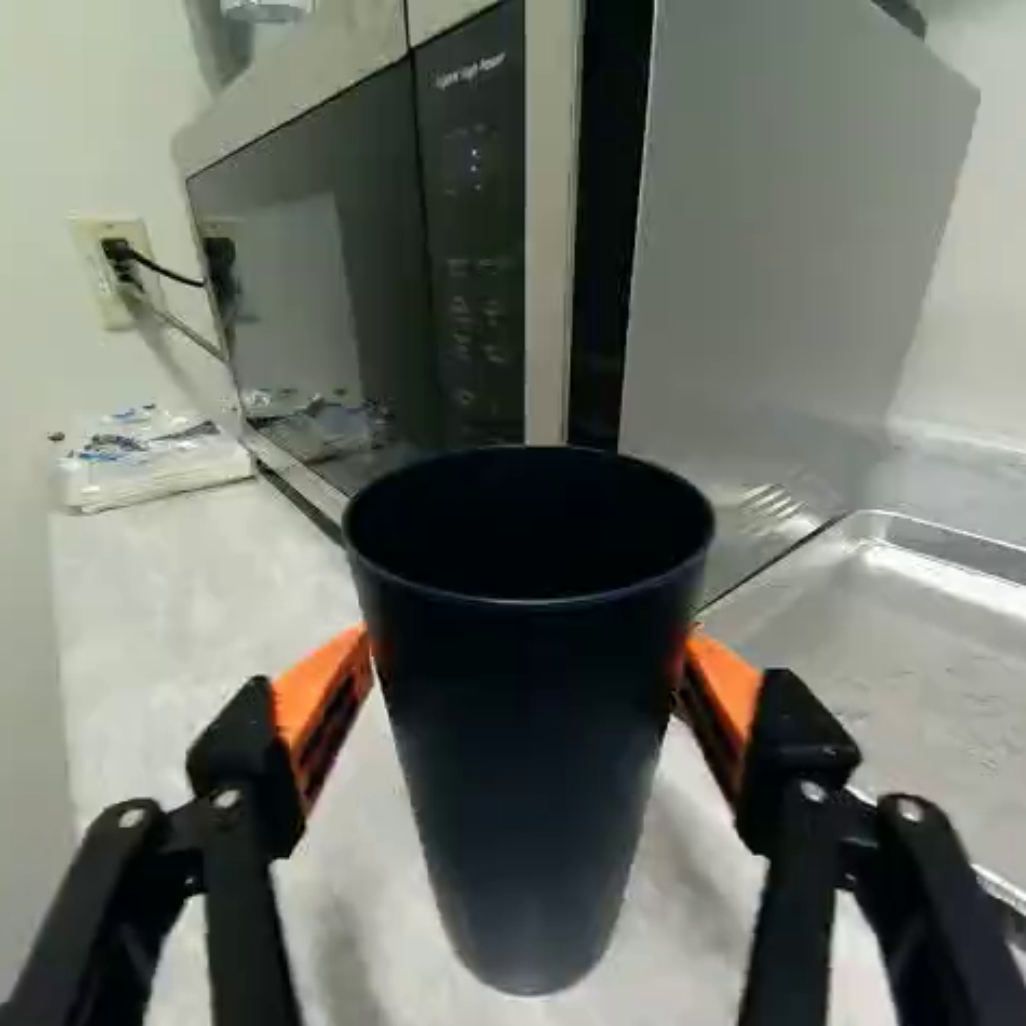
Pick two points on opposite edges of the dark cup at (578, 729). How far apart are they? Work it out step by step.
True size: about 14.5 cm
Edge pixels: (508, 448), (621, 901)
Size in pixels = sqrt((621 - 508)^2 + (901 - 448)^2) = 467 px
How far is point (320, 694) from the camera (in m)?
0.15
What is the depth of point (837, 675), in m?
0.30
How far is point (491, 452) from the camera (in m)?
0.16
